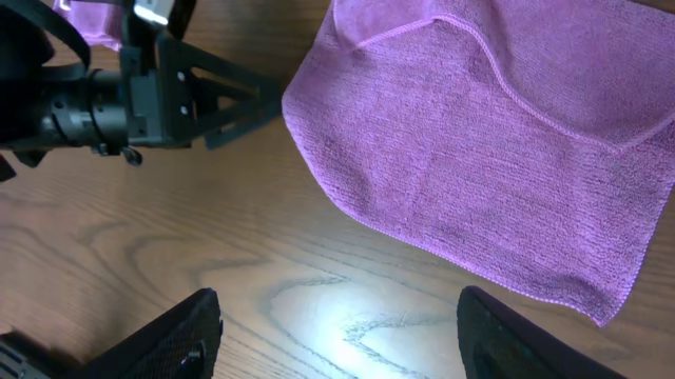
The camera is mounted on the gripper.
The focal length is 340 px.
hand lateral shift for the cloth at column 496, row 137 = right 12 cm
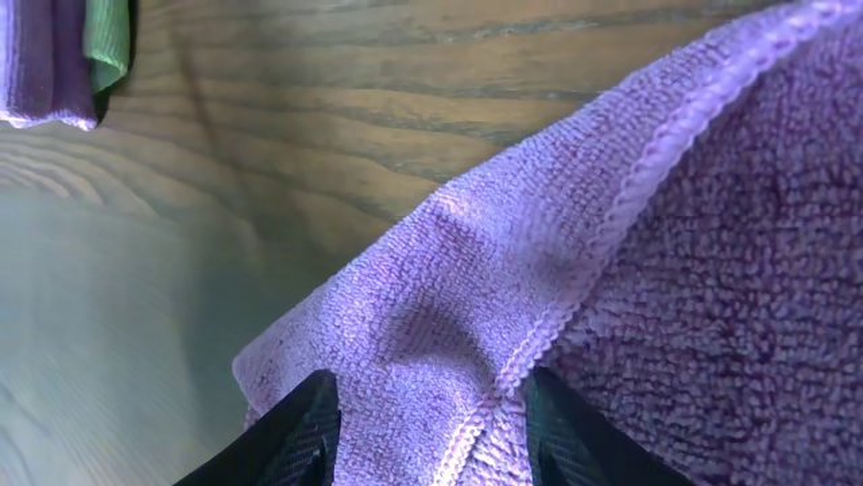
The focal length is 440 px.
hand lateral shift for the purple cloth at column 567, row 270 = right 3 cm
